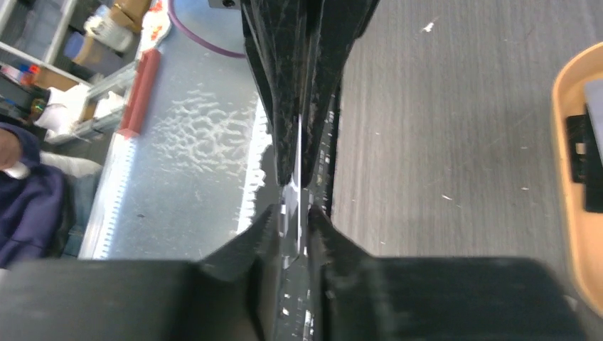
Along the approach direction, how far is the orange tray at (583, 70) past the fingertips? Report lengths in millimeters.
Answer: Around 118 mm forward.
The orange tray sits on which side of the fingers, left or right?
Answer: Right, judging by the image.
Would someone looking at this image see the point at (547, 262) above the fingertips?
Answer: No.
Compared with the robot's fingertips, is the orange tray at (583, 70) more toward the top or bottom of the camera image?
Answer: The orange tray at (583, 70) is nearer the top of the camera image than the robot's fingertips.
